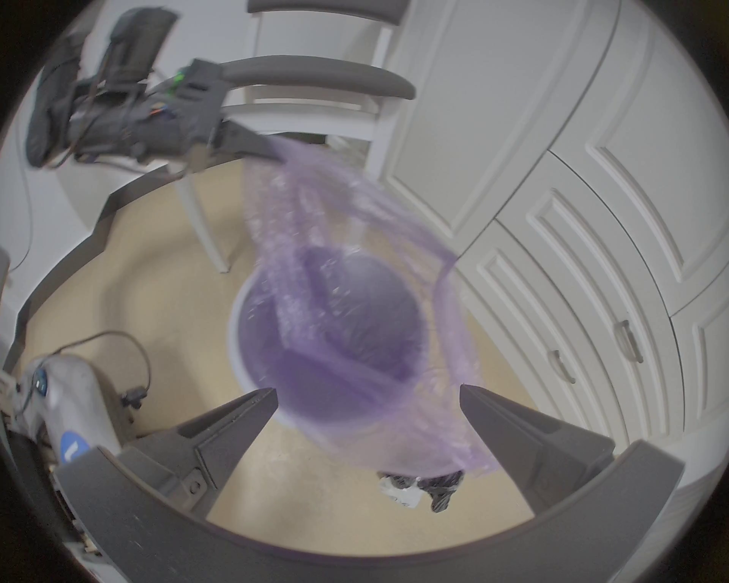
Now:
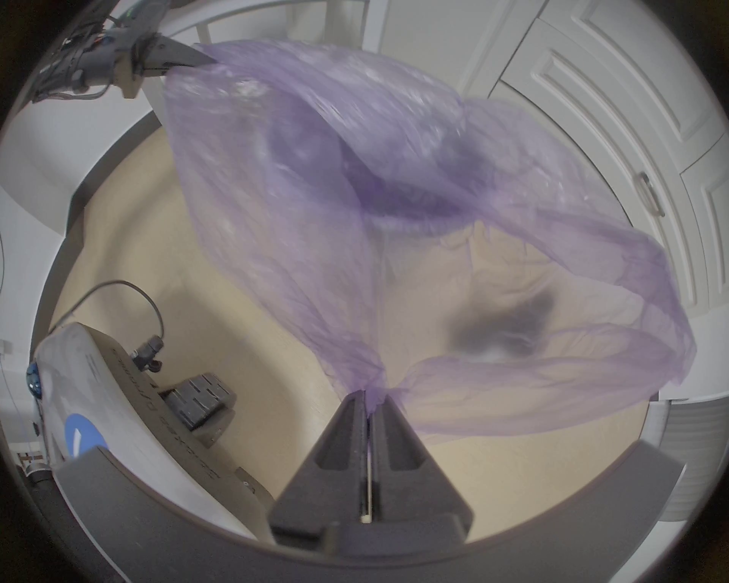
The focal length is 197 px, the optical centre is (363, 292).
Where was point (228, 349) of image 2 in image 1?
[197, 413]
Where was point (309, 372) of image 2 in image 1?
[256, 457]
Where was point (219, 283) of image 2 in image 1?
[204, 356]
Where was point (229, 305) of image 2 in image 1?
[208, 379]
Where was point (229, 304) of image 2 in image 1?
[208, 378]
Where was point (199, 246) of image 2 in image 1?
[197, 316]
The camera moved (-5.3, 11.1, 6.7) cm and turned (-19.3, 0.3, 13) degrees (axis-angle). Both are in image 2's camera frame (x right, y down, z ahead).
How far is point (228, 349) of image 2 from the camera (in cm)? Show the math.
Match in image 1: (197, 413)
Lens distortion: too large to triangulate
Depth by eye: about 29.6 cm
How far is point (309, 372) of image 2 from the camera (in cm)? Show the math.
Match in image 1: (256, 457)
Lens distortion: too large to triangulate
Depth by eye: about 30.7 cm
